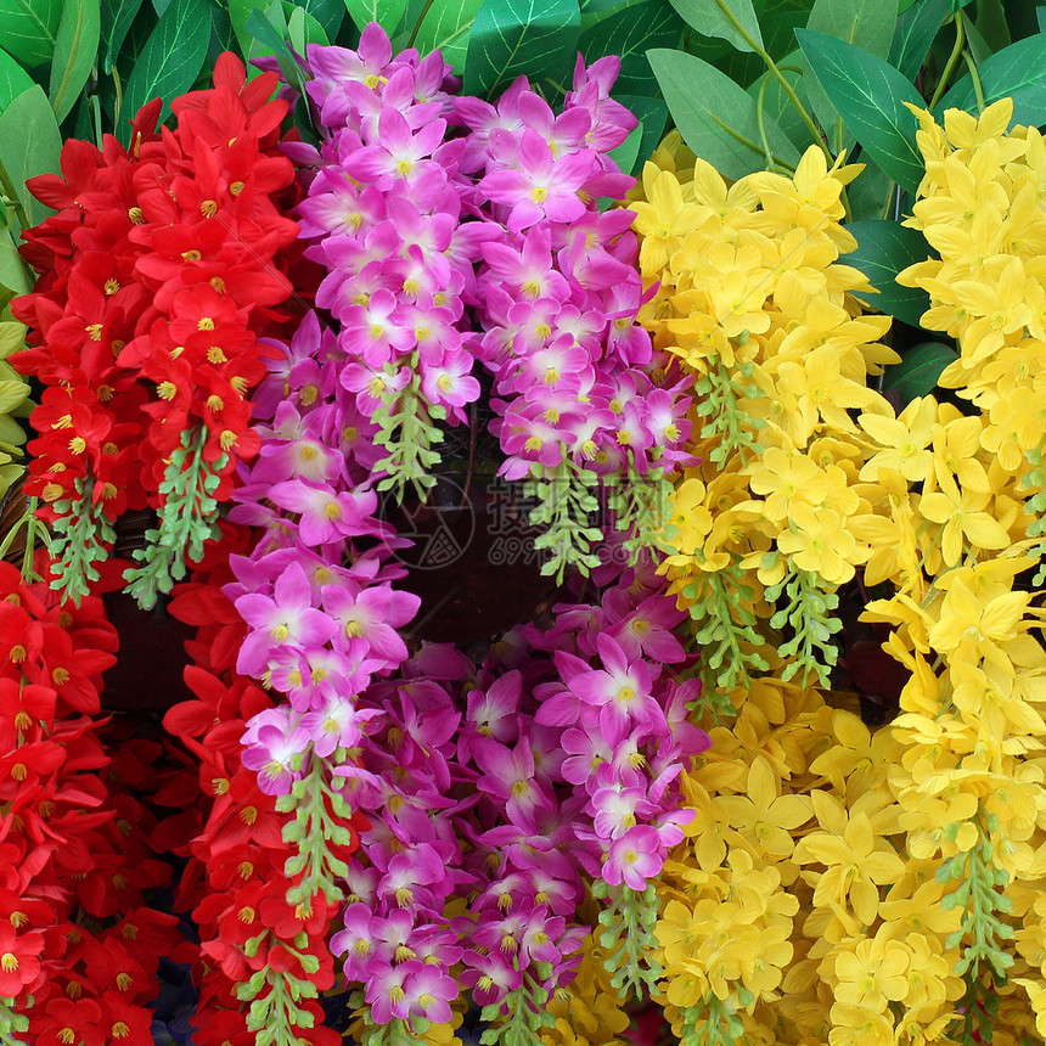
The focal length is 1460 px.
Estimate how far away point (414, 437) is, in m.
0.696
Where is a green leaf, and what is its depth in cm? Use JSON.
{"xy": [869, 102], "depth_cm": 81.5}
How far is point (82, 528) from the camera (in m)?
0.723
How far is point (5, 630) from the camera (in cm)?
72.5
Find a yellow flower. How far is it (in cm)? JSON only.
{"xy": [850, 866], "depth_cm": 78.2}
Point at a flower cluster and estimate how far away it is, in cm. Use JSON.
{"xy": [763, 399], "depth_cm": 76.5}
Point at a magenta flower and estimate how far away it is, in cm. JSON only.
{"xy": [536, 180], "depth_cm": 74.3}
